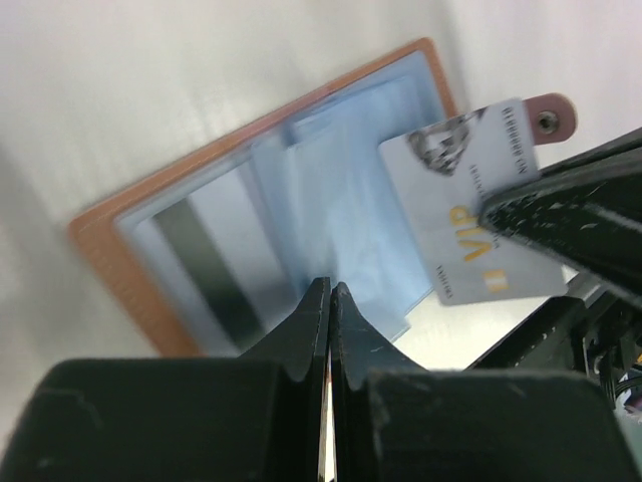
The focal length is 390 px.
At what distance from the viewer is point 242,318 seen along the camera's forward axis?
0.134 m

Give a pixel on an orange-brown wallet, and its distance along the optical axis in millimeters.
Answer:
(105, 251), 112 millimeters

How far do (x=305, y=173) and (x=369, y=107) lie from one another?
1.53 inches

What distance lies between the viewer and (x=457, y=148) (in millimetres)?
147

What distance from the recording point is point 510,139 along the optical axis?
0.452 ft

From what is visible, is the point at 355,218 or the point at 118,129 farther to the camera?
the point at 355,218

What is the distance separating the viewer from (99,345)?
0.117 metres

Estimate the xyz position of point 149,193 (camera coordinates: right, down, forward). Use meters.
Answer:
(-0.053, -0.015, 0.118)

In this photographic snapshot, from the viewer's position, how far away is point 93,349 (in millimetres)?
117

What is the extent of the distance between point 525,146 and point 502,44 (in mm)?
93

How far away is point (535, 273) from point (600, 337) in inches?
6.47

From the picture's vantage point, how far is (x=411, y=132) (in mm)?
165

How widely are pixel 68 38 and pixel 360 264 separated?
118mm

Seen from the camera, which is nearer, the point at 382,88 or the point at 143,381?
the point at 143,381

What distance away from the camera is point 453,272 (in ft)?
0.580

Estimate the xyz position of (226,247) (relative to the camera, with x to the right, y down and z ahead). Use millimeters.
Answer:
(-33, 2, 128)

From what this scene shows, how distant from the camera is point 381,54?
0.159 meters

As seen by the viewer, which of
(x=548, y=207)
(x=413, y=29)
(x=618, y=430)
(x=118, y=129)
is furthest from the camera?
(x=413, y=29)
